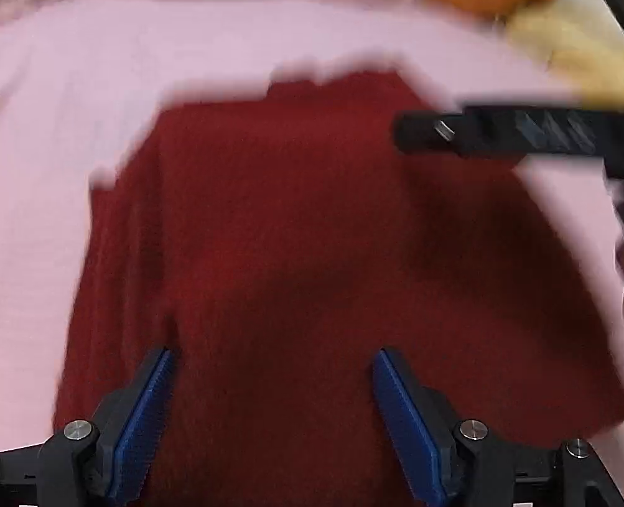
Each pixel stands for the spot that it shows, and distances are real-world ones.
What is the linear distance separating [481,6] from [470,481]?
36.17 inches

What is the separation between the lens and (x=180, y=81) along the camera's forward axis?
28.9cm

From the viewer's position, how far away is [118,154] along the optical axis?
0.216 m

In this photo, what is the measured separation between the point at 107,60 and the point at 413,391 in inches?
15.45

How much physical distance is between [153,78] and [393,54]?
0.270m

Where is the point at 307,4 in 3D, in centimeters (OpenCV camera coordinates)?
(0.2, -38.1, 49.7)

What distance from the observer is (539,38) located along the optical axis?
2.013 feet

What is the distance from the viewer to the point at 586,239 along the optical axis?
0.784ft

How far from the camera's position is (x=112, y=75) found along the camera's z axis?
0.288 m

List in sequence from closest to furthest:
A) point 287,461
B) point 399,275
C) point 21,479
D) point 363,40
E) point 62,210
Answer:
point 21,479
point 287,461
point 399,275
point 62,210
point 363,40

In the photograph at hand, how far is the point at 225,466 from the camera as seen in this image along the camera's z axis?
0.104 meters

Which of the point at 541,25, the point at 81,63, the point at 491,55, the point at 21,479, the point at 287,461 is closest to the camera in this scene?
the point at 21,479

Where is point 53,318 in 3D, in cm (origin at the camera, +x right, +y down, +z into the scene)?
(-11.5, 3.0, 14.1)

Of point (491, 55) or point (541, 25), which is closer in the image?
point (491, 55)

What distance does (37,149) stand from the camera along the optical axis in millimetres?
211

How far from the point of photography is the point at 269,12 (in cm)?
45.1

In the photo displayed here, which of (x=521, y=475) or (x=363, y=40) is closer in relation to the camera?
(x=521, y=475)

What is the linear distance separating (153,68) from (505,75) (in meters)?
0.433

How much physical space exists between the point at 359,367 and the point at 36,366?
0.437 feet

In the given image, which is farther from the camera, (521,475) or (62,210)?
(62,210)

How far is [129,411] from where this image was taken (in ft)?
0.246

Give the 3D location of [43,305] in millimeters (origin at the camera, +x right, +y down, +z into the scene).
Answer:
(-123, 24, 144)

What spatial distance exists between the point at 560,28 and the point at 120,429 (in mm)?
904
